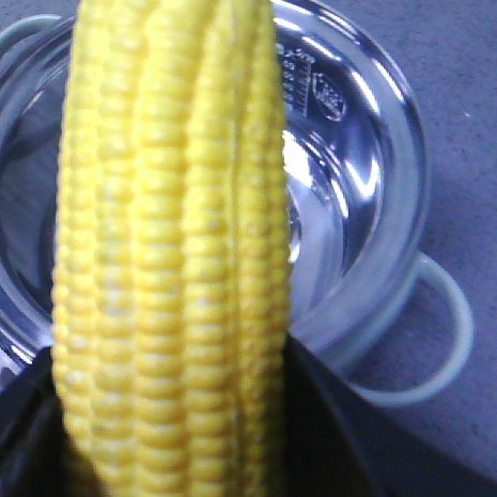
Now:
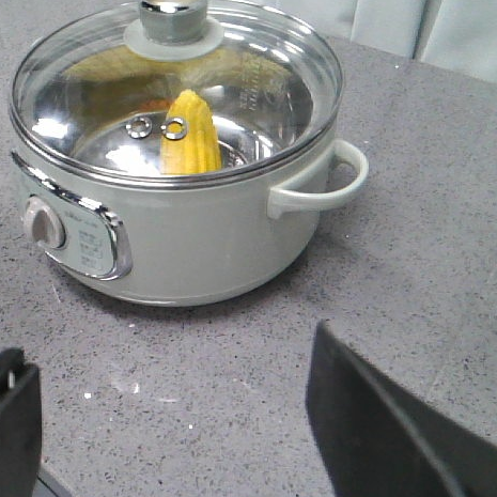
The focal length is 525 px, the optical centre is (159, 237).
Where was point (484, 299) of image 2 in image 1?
out of view
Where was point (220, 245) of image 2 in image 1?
hidden
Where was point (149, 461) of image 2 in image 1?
out of view
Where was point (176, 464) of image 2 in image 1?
out of view
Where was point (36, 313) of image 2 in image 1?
hidden
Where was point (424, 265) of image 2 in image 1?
out of view
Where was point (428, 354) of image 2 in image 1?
out of view
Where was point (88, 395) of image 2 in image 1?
out of view
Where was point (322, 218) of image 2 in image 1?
hidden
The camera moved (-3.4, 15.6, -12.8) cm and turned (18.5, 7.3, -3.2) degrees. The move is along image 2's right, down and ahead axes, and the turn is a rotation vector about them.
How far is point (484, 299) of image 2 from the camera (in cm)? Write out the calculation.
Match in image 1: out of view, so can't triangulate
Depth ~ 40.8 cm
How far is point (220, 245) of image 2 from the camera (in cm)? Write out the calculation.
Match in image 1: hidden, so can't triangulate
Depth ~ 34.0 cm
